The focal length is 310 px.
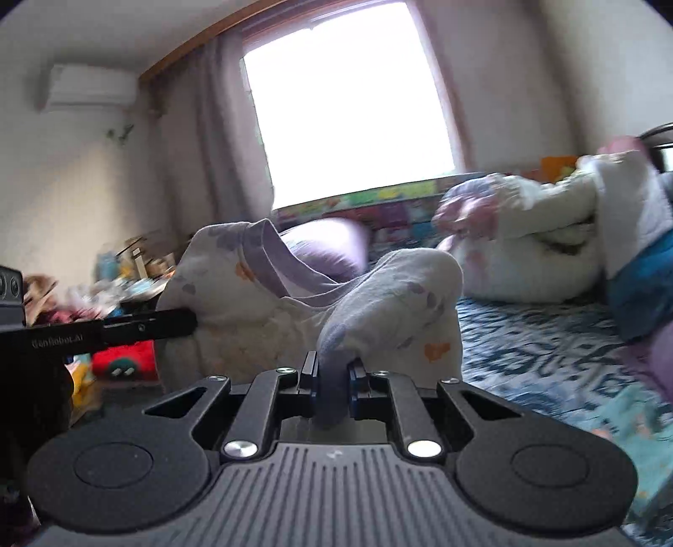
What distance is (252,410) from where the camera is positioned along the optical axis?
70 mm

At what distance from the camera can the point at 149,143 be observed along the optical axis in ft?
7.000

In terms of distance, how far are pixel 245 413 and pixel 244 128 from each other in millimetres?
2182

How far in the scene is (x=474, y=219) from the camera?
29.18 inches

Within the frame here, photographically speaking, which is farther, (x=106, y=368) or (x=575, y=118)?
(x=575, y=118)

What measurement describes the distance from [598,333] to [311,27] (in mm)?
2266

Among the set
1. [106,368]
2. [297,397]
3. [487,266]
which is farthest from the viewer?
[487,266]

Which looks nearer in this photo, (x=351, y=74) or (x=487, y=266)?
(x=487, y=266)

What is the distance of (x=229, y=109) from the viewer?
1.799 meters

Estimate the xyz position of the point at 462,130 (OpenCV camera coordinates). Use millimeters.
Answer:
(698, -835, 1454)

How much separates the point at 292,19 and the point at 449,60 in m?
1.116

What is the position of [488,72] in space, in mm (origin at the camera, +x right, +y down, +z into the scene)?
(845, -1159, 1269)

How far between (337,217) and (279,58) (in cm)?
122.3

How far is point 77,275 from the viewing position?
156.3 cm

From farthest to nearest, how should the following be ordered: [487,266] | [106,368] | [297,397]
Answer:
1. [487,266]
2. [106,368]
3. [297,397]

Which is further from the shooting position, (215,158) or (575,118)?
(215,158)

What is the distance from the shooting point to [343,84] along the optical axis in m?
1.664

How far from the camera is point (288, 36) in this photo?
1.650m

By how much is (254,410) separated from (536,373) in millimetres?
673

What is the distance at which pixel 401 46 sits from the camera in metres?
1.444

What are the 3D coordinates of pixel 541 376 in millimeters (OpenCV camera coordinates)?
(434, 193, 534)

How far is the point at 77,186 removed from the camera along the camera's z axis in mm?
1566

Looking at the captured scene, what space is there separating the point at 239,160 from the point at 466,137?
55.85 inches
